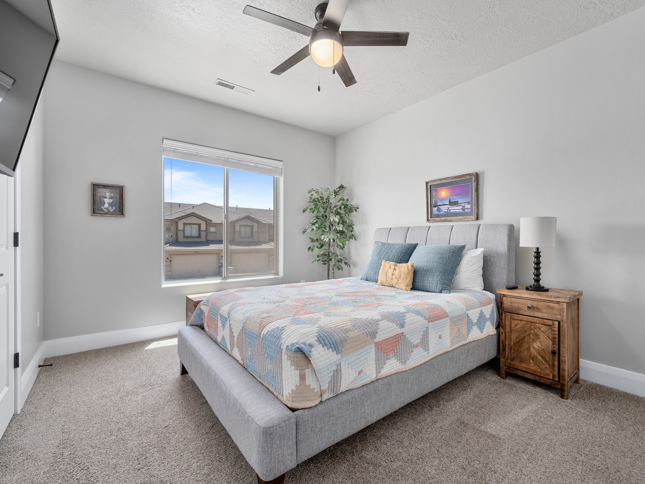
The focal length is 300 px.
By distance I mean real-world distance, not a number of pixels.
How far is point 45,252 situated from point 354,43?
332 cm

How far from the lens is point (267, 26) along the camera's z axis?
7.72 feet

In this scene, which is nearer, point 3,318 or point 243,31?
point 3,318

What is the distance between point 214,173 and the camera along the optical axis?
395cm

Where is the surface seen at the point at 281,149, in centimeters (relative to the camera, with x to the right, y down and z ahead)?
(-60, -136, 438)

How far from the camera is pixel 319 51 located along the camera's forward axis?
2.08 m

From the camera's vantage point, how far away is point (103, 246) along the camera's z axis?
3.15 metres

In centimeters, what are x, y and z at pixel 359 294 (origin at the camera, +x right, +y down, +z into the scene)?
(32, 44, 247)

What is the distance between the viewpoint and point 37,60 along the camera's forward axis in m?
1.19

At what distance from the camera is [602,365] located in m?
2.26

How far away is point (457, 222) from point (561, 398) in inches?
70.5

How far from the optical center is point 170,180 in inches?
142

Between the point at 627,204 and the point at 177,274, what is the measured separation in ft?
14.4

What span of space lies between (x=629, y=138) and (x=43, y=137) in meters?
4.97

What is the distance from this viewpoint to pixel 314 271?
473cm

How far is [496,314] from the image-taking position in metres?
2.51

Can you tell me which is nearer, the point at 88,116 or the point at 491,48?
the point at 491,48

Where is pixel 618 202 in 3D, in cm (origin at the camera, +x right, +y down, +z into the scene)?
(226, -30, 219)

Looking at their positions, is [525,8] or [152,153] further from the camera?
[152,153]

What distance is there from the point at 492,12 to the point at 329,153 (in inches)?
118

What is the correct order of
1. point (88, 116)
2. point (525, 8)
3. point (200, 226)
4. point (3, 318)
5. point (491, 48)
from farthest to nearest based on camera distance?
point (200, 226), point (88, 116), point (491, 48), point (525, 8), point (3, 318)

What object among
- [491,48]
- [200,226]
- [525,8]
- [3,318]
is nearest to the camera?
[3,318]

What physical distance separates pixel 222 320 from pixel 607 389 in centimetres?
289
